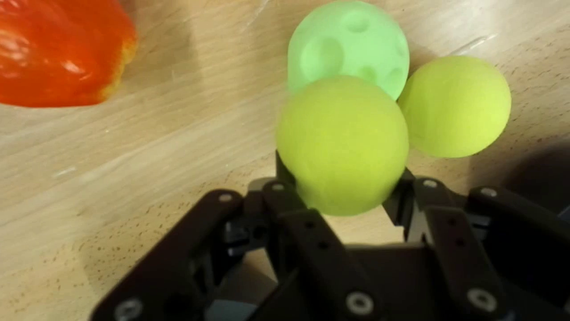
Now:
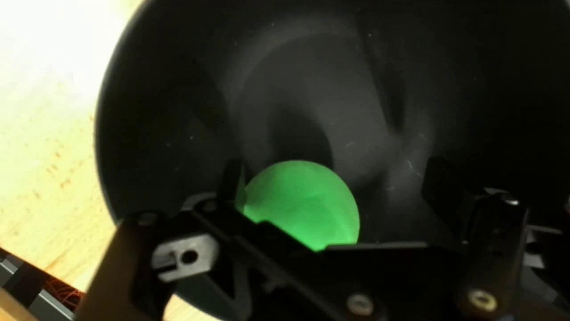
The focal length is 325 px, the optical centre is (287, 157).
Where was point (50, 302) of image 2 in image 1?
out of view
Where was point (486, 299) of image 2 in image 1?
on the gripper
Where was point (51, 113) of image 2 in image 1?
[31, 273]
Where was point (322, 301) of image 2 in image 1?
on the gripper
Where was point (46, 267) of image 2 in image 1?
out of view
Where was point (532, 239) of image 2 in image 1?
on the gripper
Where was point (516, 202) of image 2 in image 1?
on the gripper
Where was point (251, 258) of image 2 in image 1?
on the gripper
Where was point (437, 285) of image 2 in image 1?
on the gripper
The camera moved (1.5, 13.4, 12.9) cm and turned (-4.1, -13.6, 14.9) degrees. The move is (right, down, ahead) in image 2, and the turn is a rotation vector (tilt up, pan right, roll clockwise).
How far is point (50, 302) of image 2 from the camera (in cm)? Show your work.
In image 1: out of view, so can't triangulate
Depth: about 118.8 cm
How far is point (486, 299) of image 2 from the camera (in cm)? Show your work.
In image 1: it moves with the camera, so can't triangulate
Depth: about 7.2 cm
